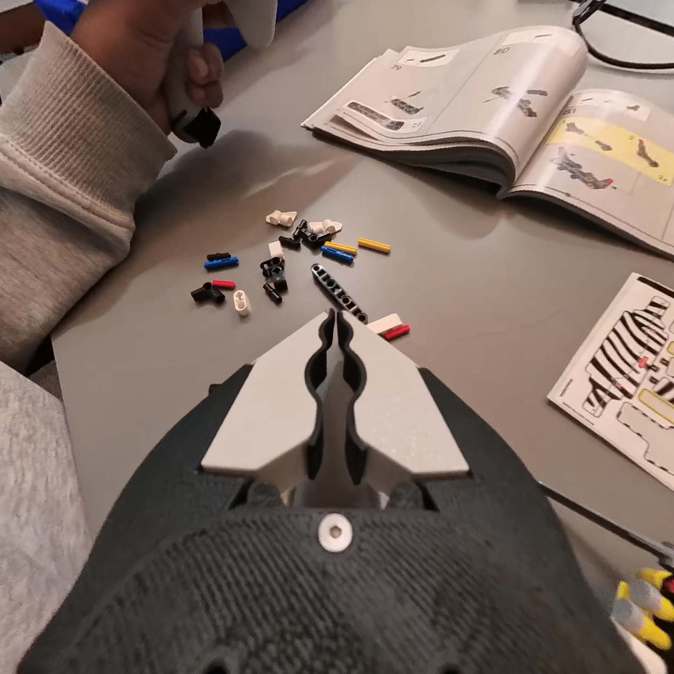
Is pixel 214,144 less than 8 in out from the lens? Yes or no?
no
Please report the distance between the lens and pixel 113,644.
Looks like 3.8 cm.
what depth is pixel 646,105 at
21.1 cm, roughly.
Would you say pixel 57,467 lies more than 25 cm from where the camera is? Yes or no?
no
